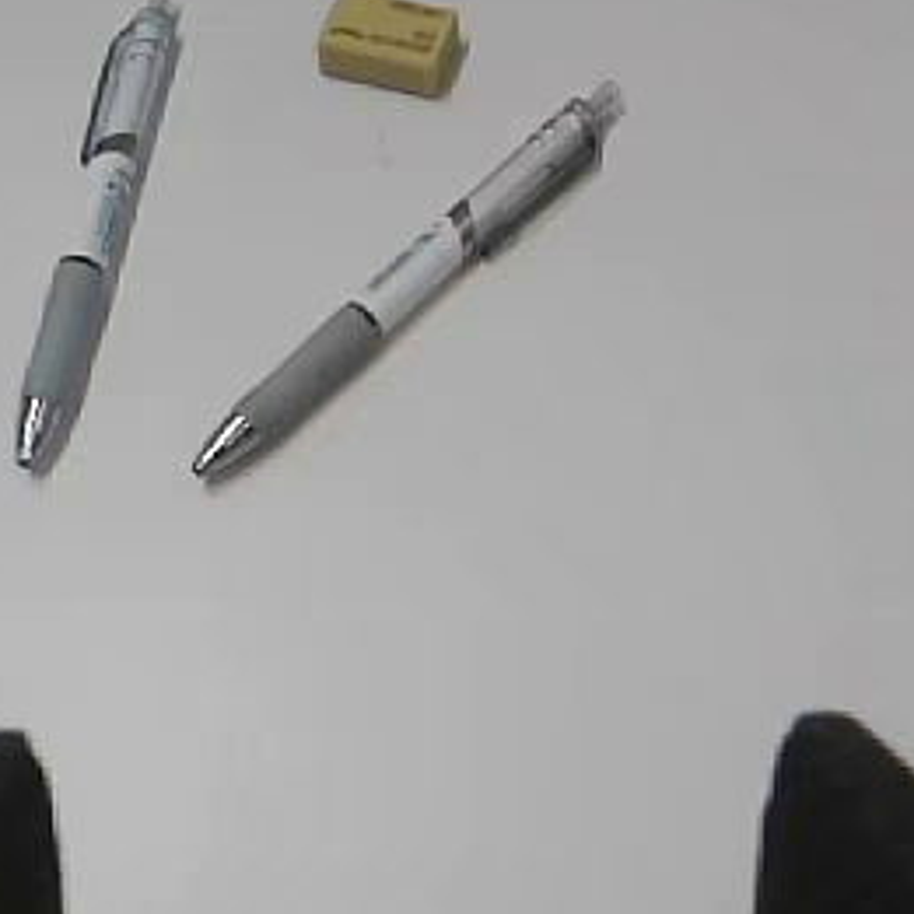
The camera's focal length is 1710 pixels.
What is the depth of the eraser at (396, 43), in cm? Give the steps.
Physical size ≈ 3.6 cm
Edge pixels: (322, 28), (459, 57)
Size in the image = √((459 − 322)² + (57 − 28)²) = 140 px
Depth = focal length × physical size ÷ size in the image = 1710 × 3.6 ÷ 140 = 44.0 cm
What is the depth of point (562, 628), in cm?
35.9
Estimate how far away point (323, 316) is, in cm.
40.3
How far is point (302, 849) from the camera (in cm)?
33.8
